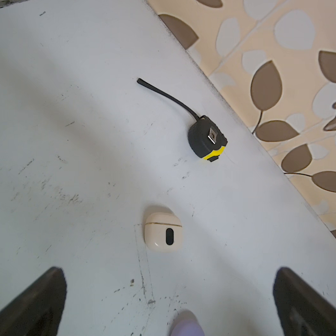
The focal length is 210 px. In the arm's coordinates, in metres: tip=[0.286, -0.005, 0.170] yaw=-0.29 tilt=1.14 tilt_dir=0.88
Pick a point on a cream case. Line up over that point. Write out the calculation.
Cream case: pixel (162, 232)
Going straight down, the gripper lands at: (62, 284)
Offset right in the picture ≈ 0.100 m
Offset up in the picture ≈ 0.054 m
Picture right, in the arm's axes = (cos(yaw), sin(yaw)) = (cos(-0.29), sin(-0.29)) = (0.958, -0.286)
Picture up, in the arm's axes = (-sin(yaw), cos(yaw)) = (0.286, 0.958)
Move = offset right × picture right + offset up × picture up = 0.100 × (0.958, -0.286) + 0.054 × (0.286, 0.958) = (0.111, 0.023) m
Target = tip + move = (0.286, -0.005) + (0.111, 0.023) = (0.397, 0.018) m
Distance to move = √(0.111² + 0.023²) = 0.113 m
Lined up before moving (within 0.02 m)? 0.113 ≥ 0.02, so no
